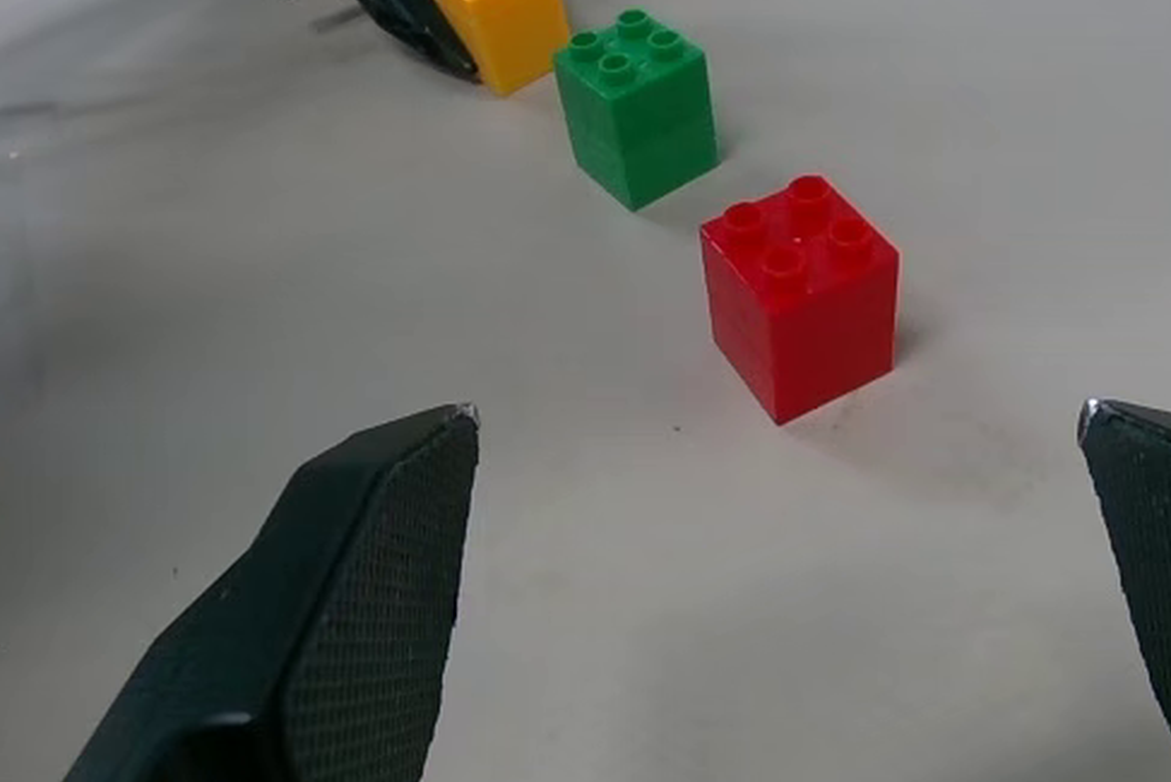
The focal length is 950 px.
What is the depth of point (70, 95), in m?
0.349
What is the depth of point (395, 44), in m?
0.341
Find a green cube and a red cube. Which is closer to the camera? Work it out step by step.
Green cube: at (635, 92), depth ≈ 24.2 cm
Red cube: at (801, 270), depth ≈ 18.5 cm
Comparison: 18.5 < 24.2
Answer: red cube
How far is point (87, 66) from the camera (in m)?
0.360
